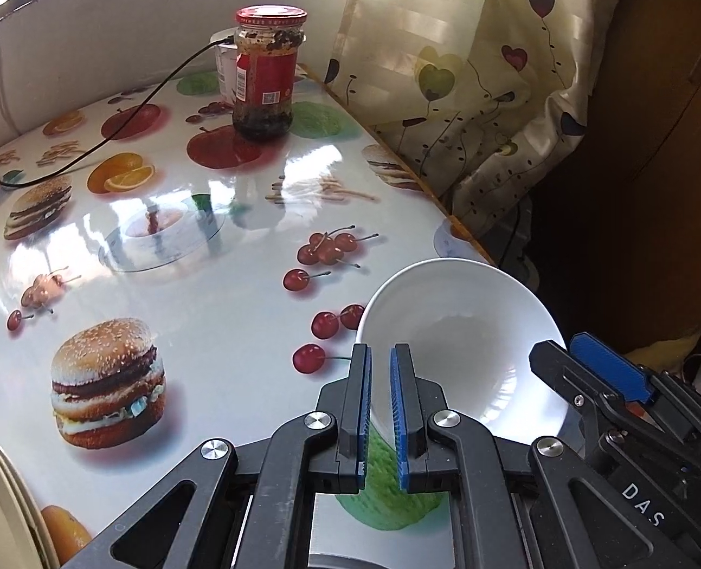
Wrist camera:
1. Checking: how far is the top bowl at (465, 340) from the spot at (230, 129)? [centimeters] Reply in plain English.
The distance from the top bowl at (465, 340) to the spot at (230, 129) is 31.9 centimeters.
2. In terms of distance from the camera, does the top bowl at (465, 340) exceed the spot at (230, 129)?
no
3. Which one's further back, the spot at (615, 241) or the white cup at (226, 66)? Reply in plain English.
As for the spot at (615, 241) and the white cup at (226, 66), the farther away is the spot at (615, 241).
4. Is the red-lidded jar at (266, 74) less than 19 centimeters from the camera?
no
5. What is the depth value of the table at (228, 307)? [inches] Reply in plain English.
In camera coordinates, the table at (228, 307) has a depth of 8.3 inches.
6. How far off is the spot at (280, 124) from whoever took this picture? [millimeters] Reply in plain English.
Relative to the camera, the spot at (280, 124) sits at a depth of 309 millimeters.
